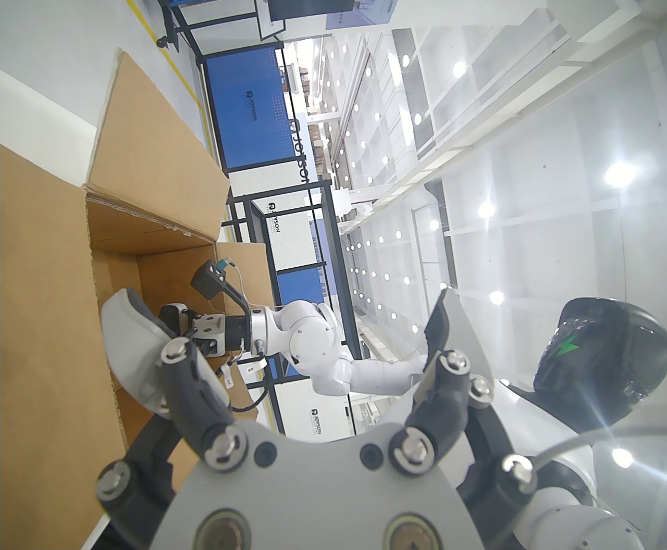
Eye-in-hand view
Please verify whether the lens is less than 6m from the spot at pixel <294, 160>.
Yes

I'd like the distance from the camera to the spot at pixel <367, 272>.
7.11m

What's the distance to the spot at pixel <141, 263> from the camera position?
0.47m

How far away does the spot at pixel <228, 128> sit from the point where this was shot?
3.27m

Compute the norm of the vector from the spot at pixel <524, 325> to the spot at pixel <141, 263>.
5.22m

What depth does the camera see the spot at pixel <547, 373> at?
0.45m

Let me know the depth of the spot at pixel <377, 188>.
5.89m

